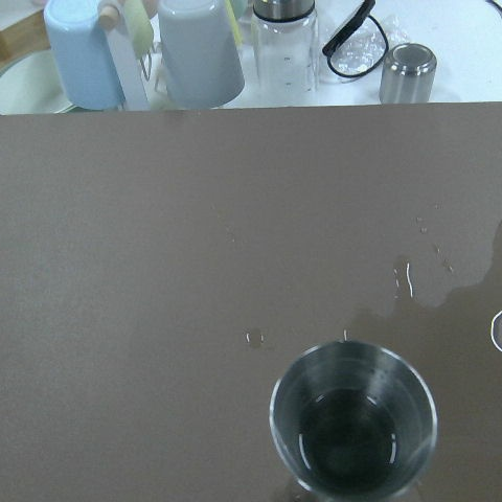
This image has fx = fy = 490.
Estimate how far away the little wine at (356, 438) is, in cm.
16.2
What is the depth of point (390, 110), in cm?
39.6
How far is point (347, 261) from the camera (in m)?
0.312
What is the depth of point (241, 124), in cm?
39.7
